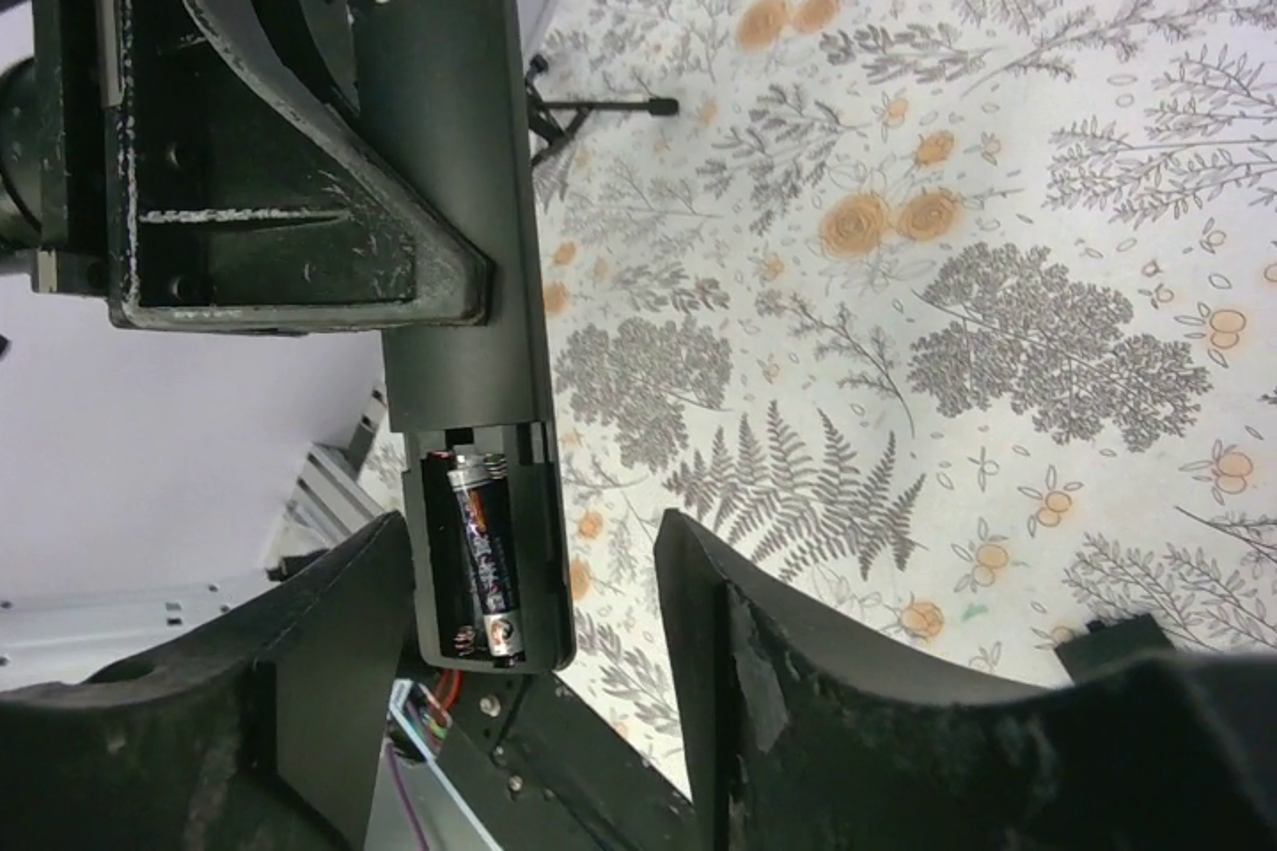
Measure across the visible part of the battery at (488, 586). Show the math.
Actual span ~ 4.4 cm
Endpoints: (474, 456), (497, 657)
Span in pixels = sqrt((497 - 474)**2 + (657 - 456)**2) = 202 px
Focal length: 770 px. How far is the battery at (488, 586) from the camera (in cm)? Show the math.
Depth = focal length * actual span / span in pixels = 770 * 4.4 / 202 = 16.8 cm
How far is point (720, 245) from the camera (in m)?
0.505
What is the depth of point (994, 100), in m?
0.399
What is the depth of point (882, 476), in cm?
39.7
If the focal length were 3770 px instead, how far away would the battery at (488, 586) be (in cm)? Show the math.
Depth = focal length * actual span / span in pixels = 3770 * 4.4 / 202 = 82.1 cm
